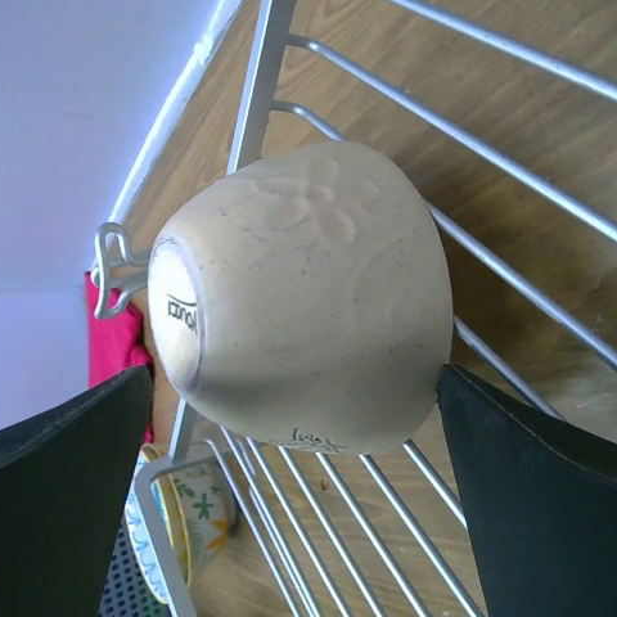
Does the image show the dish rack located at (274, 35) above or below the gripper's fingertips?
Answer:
above
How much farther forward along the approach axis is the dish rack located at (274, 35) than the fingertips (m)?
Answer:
0.100
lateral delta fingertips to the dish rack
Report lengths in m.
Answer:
0.006 left
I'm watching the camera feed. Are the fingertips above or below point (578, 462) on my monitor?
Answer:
above
